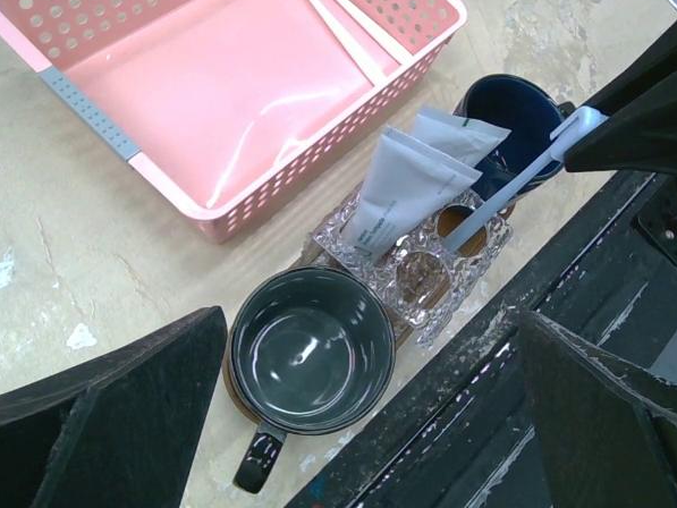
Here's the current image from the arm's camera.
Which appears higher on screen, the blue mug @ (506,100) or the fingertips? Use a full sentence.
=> The blue mug @ (506,100) is higher in the image.
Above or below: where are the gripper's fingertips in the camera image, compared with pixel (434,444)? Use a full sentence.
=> In the camera image, the gripper's fingertips are above pixel (434,444).
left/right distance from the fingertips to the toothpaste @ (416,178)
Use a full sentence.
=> The horizontal offset in the image from the tool tip to the toothpaste @ (416,178) is 0.7 inches right.
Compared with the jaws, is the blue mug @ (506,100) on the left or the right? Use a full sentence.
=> To reach the blue mug @ (506,100), the hand has to go right.
